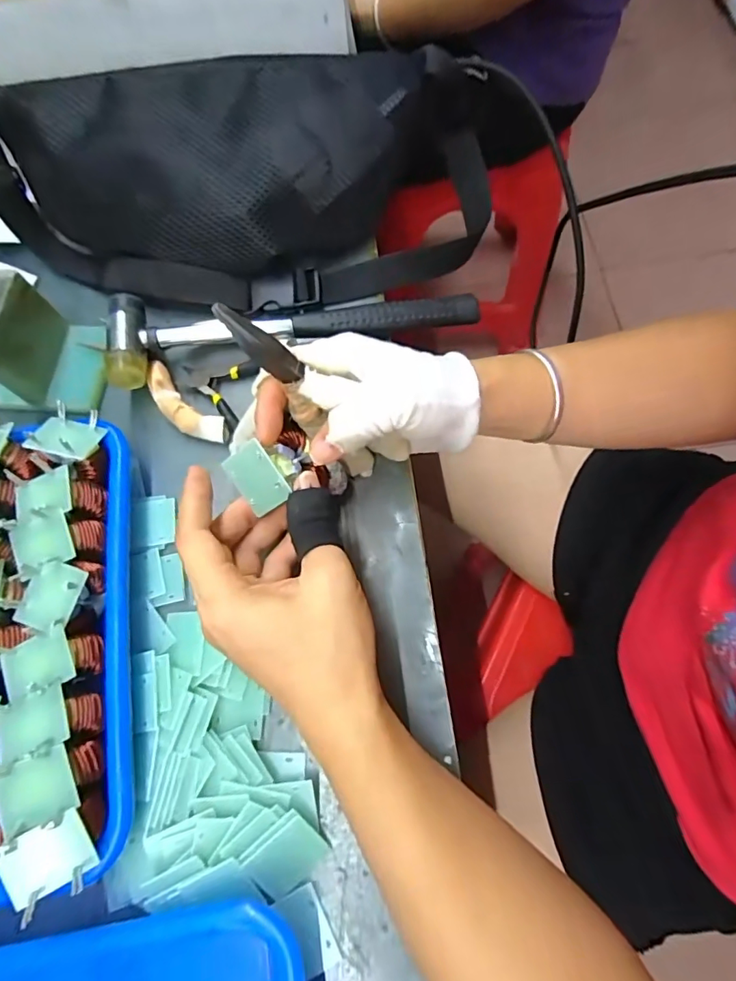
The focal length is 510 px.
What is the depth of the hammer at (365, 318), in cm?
34.1
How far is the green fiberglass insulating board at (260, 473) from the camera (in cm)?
26.2
